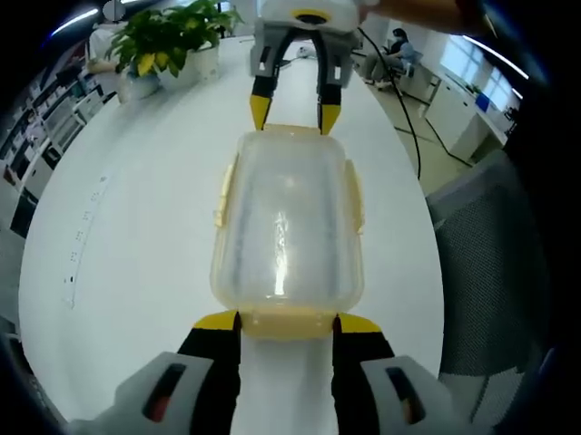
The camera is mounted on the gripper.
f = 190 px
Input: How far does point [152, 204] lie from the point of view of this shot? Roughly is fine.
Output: ~9 inches
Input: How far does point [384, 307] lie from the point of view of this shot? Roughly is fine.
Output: ~7 inches
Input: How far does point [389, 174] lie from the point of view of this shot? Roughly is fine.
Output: ~11 inches
